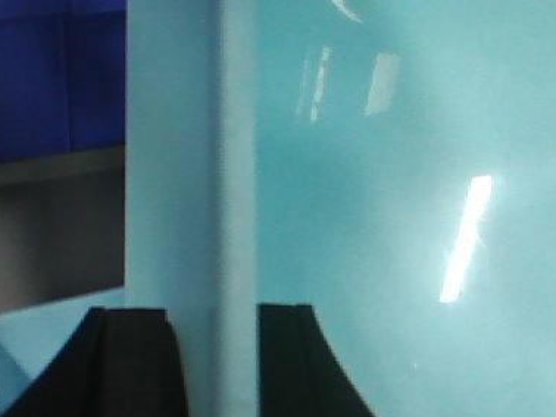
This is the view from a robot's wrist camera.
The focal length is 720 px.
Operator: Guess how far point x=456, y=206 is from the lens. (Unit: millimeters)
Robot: Maybe 231 mm.
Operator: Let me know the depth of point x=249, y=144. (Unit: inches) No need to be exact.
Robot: 5 in from the camera.
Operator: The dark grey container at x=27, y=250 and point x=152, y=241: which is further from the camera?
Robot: Looks like the dark grey container at x=27, y=250.
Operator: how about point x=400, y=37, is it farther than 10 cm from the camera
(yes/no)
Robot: yes
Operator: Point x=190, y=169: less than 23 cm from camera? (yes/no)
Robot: yes
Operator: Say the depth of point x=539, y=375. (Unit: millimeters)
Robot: Maybe 228 mm.
